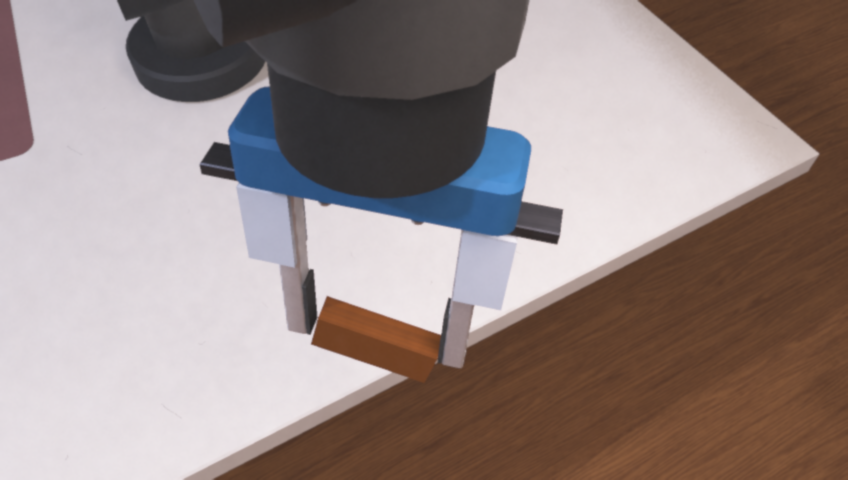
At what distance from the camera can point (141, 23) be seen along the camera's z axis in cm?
75.5

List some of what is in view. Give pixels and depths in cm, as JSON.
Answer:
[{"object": "block", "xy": [376, 339], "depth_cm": 32.1}]

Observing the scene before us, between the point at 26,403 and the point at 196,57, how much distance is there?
364 millimetres

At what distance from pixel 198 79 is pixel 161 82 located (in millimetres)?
39

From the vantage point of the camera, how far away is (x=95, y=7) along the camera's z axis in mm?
827

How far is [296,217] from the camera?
0.909ft

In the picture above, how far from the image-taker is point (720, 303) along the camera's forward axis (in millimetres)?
1318

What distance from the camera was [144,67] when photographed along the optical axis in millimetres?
715

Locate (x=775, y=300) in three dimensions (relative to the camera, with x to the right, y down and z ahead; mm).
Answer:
(650, 112, 1321)

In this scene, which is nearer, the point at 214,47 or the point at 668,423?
the point at 214,47

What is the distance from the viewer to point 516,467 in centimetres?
114.4

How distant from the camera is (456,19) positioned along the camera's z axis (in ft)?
0.560

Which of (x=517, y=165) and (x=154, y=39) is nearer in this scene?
(x=517, y=165)

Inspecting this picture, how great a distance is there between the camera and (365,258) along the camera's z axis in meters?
0.622

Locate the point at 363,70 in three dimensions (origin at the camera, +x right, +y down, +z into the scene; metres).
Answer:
(-0.015, -0.042, 0.176)

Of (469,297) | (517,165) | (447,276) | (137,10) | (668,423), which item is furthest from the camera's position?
(668,423)

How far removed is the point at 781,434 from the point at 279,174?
1.178 m

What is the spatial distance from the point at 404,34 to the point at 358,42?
1.1 centimetres
